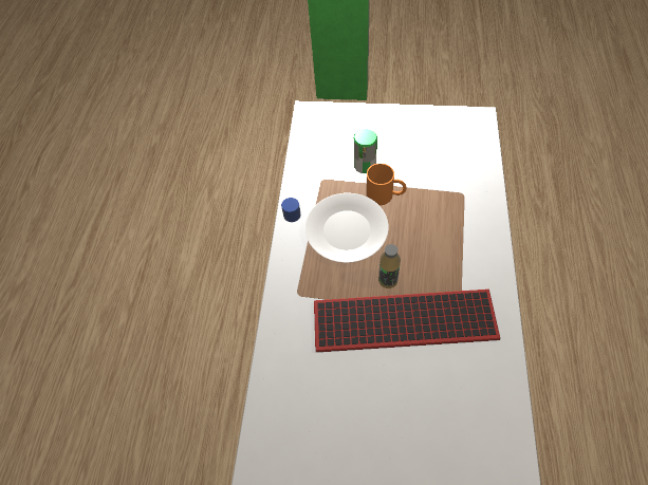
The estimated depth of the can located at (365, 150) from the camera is 1.41 meters.
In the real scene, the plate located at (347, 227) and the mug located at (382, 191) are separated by 0.13 meters, point to point.
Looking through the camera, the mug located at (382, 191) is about 1.38 meters away.
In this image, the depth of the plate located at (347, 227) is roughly 1.40 meters.
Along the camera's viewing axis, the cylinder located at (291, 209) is 1.38 meters out.
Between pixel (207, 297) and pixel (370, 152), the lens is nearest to pixel (370, 152).
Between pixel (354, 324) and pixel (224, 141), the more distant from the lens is pixel (224, 141).
